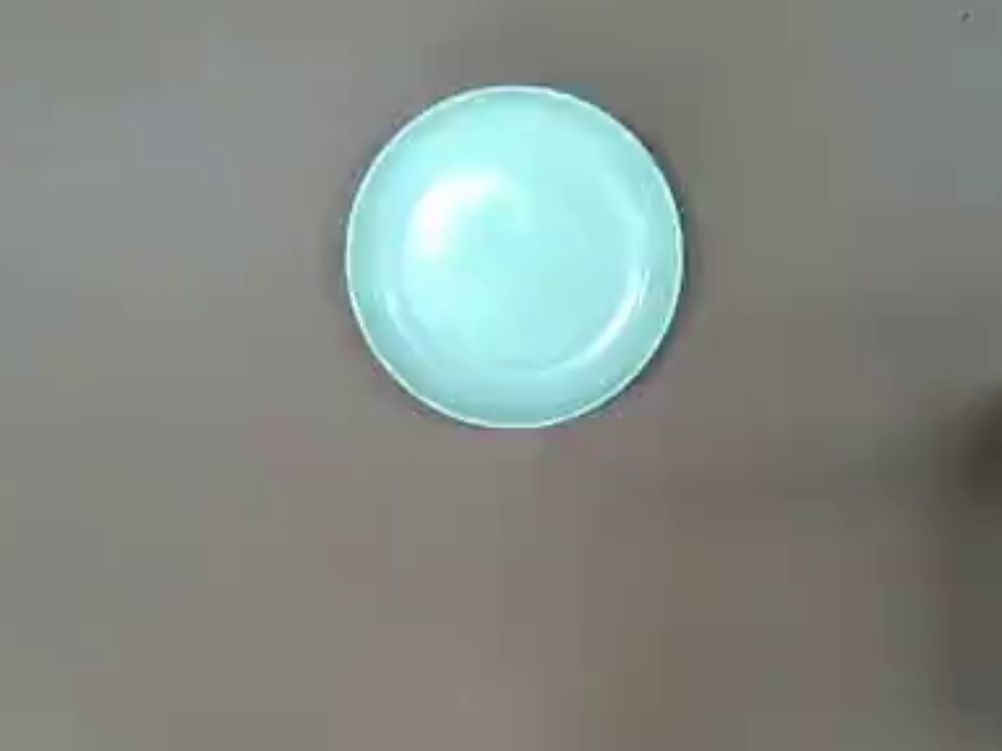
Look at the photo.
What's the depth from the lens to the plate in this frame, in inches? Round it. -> around 24 inches
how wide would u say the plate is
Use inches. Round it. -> around 8 inches
